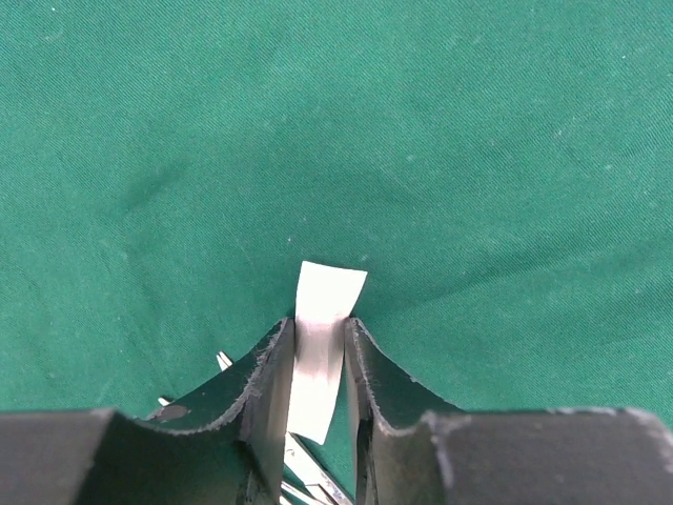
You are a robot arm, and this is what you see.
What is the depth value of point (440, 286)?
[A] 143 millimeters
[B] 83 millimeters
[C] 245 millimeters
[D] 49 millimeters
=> A
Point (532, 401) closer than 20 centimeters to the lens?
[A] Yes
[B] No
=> A
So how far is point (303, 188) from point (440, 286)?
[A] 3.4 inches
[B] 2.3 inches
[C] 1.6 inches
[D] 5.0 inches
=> B
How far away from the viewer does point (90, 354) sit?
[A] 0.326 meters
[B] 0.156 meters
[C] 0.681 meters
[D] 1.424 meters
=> B
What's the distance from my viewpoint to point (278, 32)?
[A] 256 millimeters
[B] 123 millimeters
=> B
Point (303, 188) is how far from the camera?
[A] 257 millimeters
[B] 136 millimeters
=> B
